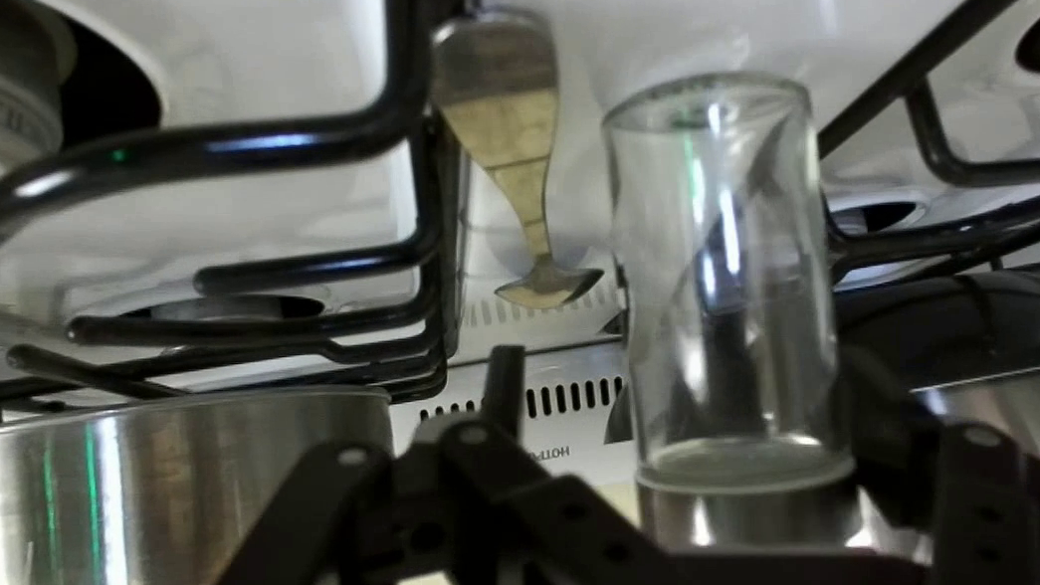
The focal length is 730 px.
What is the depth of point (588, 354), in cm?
52.9
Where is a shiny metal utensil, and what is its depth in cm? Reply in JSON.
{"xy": [514, 122], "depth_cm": 14.9}
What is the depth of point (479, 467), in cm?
11.2
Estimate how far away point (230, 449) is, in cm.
25.7
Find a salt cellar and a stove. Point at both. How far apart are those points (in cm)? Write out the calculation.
Salt cellar: at (728, 283), depth ≈ 14.8 cm
Stove: at (245, 3), depth ≈ 13.5 cm
Difference across the image ≈ 10.6 cm
Depth difference = 14.8 - 13.5 = 1.3 cm
Distance = sqrt(difference across the image^2 + depth difference^2) = sqrt(10.6^2 + 1.3^2) = 10.7 cm
